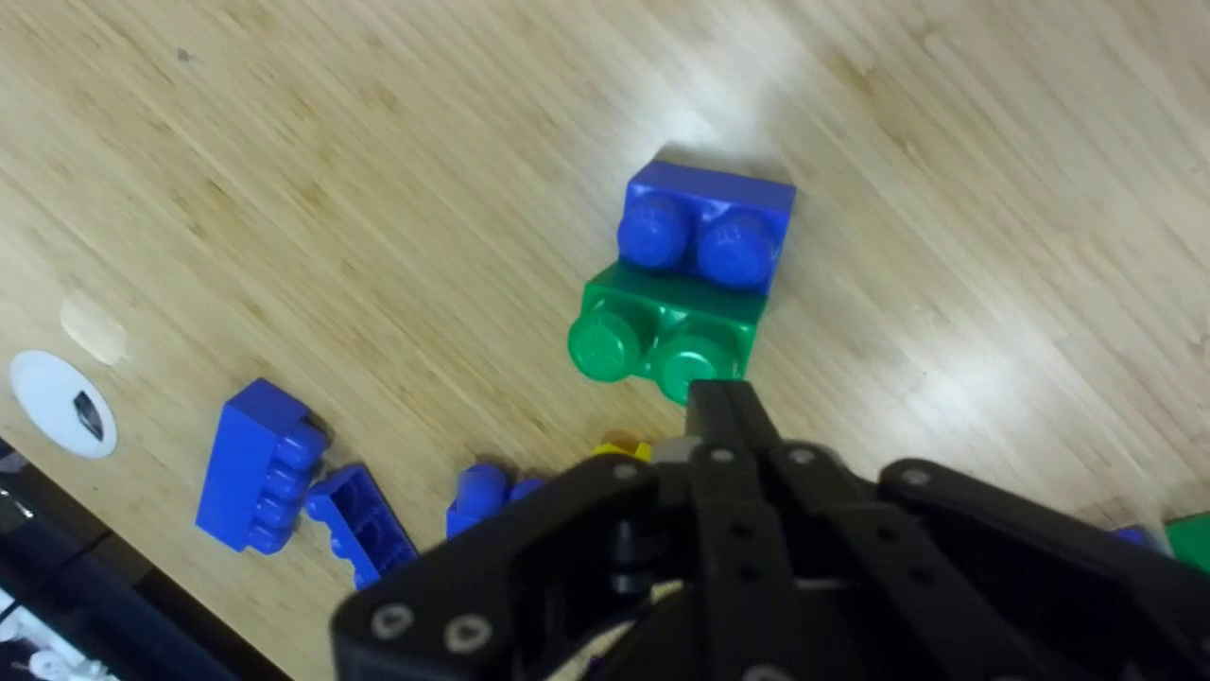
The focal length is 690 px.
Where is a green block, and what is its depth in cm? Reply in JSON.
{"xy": [665, 327], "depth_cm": 25.0}
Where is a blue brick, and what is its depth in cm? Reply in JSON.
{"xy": [270, 445], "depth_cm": 41.3}
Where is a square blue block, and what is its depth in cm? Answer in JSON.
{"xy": [346, 504], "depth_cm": 42.9}
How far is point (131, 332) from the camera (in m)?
0.450
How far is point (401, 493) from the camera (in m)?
0.442
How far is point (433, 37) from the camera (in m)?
0.304
